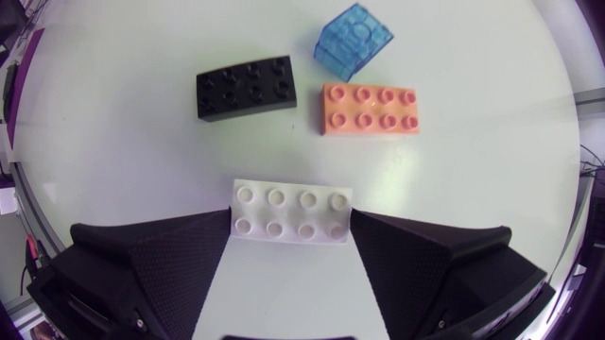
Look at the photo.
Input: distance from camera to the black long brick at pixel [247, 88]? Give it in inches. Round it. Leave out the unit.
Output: 5
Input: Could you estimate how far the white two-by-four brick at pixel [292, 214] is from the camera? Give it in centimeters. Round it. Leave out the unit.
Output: 11
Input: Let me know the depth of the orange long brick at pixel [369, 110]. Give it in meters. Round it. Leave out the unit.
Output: 0.12
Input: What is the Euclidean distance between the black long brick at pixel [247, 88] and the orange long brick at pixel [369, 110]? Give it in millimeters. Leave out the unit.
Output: 74
